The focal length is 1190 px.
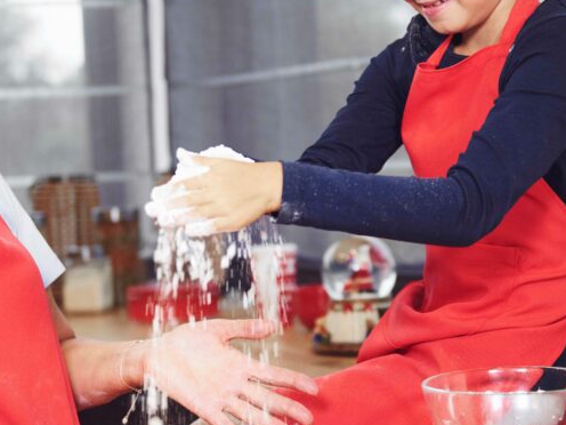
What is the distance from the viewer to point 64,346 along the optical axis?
1.56 metres

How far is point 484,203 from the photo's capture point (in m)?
1.16

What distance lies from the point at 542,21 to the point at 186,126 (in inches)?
122

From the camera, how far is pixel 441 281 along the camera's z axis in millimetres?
1415

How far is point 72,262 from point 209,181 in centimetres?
261

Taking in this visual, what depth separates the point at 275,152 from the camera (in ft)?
12.8

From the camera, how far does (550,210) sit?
1354 millimetres

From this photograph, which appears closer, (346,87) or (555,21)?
(555,21)

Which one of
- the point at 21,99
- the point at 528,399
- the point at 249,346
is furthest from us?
the point at 21,99

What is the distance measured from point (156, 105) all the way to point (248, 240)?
3.18m

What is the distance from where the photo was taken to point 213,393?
129 centimetres

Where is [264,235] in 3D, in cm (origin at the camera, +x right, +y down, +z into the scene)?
(-2, 3, 132)

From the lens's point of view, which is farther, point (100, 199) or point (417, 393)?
point (100, 199)

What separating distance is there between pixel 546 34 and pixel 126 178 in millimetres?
3187

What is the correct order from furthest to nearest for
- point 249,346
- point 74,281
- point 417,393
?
point 74,281, point 249,346, point 417,393

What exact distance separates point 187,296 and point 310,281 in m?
0.59

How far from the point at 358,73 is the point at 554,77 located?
7.42 feet

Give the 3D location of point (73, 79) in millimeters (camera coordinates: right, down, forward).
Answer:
(-749, -476, 4250)

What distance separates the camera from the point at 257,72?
3972mm

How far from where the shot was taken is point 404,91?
1.55 m

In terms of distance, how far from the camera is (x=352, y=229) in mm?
1098

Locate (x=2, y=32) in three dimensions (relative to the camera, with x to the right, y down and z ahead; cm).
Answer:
(-97, -62, 409)

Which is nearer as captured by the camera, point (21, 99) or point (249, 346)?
point (249, 346)
